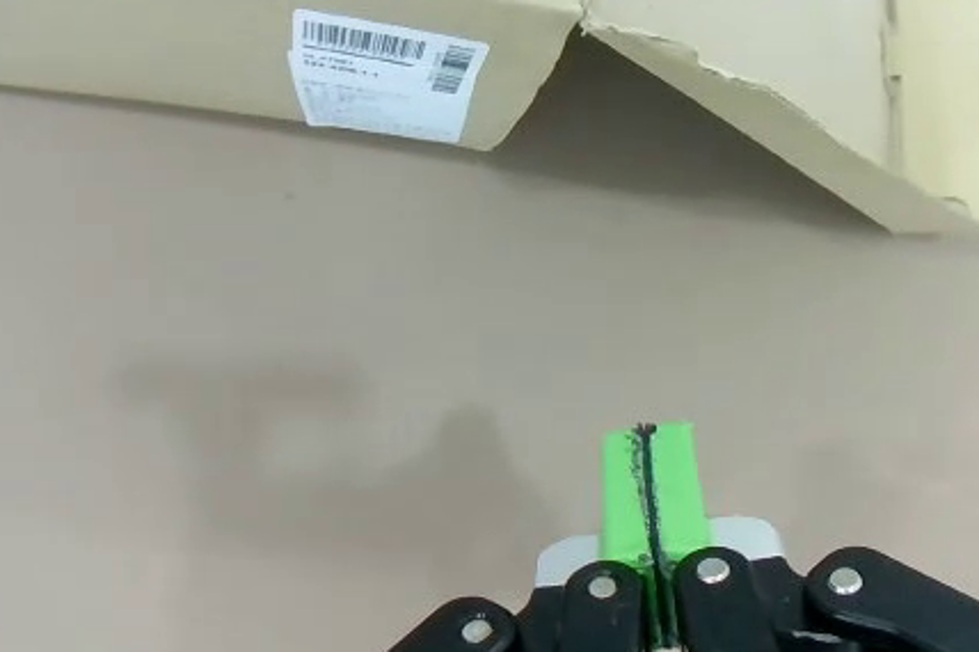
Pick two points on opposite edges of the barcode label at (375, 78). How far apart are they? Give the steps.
Actual size ≈ 5.2 cm
Edges: (292, 65), (472, 95)
Apparent size = sqrt((472 - 292)^2 + (95 - 65)^2) = 182 px
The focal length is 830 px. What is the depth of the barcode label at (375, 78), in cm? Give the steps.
Distance from the camera = focal length * actual size / apparent size = 830 * 5.2 / 182 = 23.7 cm
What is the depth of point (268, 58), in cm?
21.9
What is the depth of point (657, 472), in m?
0.135
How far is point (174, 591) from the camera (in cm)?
25.1
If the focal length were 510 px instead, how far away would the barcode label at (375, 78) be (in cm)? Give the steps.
Distance from the camera = focal length * actual size / apparent size = 510 * 5.2 / 182 = 14.6 cm
